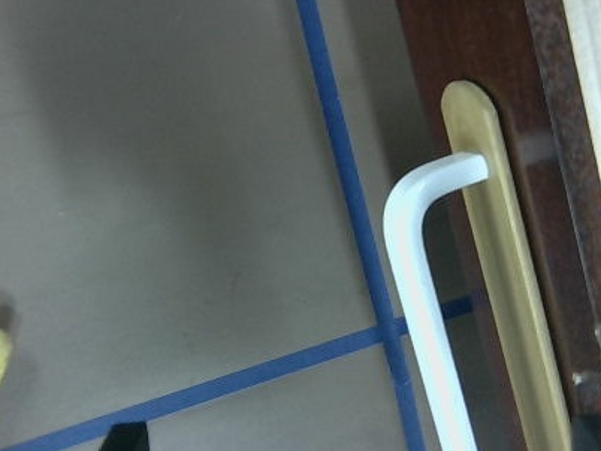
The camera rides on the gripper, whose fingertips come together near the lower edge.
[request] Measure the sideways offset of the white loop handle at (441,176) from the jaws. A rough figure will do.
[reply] 29 millimetres right, roughly.
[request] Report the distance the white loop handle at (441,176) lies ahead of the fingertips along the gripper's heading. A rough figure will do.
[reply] Looks like 51 millimetres.
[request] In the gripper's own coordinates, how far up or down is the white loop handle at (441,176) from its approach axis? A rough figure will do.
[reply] You need 55 millimetres up.
